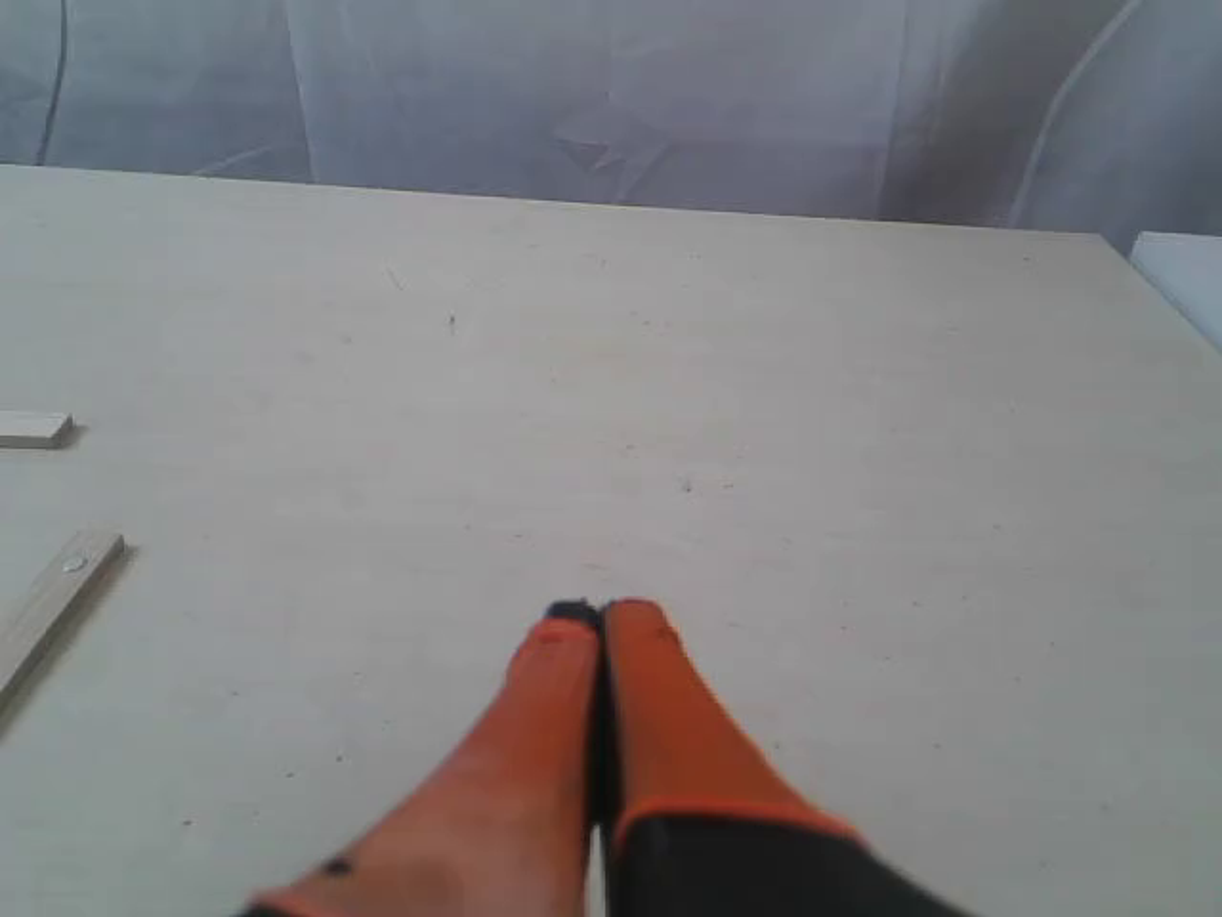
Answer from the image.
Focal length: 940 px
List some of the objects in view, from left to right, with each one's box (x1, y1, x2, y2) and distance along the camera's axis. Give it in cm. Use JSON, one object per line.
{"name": "wooden strip", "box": [0, 531, 124, 713], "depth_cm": 32.9}
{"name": "white plastic sheet", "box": [0, 0, 1222, 246], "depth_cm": 74.2}

